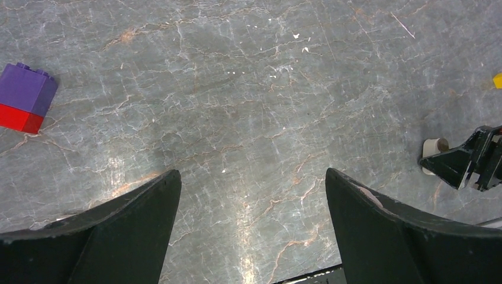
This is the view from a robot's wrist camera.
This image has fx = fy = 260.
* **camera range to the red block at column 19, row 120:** 24 centimeters.
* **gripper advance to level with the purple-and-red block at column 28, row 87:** 11 centimeters.
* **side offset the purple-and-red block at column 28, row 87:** Left 21 centimeters.
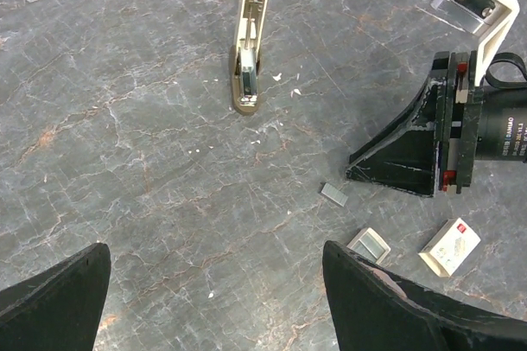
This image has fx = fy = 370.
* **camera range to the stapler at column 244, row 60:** 35 centimeters.
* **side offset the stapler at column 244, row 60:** Right 3 centimeters.
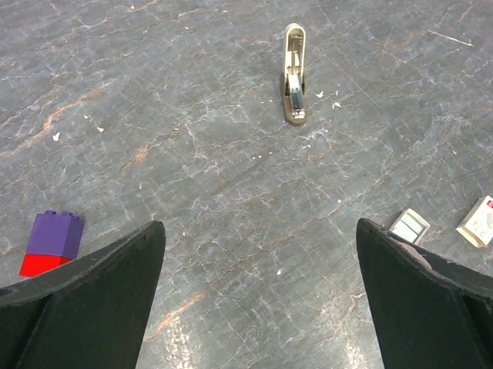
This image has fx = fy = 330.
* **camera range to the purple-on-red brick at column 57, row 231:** 31 centimeters.
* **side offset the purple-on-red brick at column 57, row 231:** Left 19 centimeters.
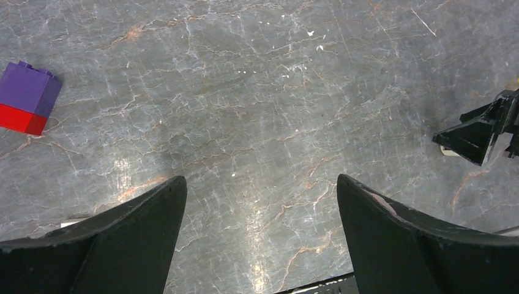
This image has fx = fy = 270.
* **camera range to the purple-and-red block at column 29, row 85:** 24 centimeters.
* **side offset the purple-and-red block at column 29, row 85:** Left 21 centimeters.
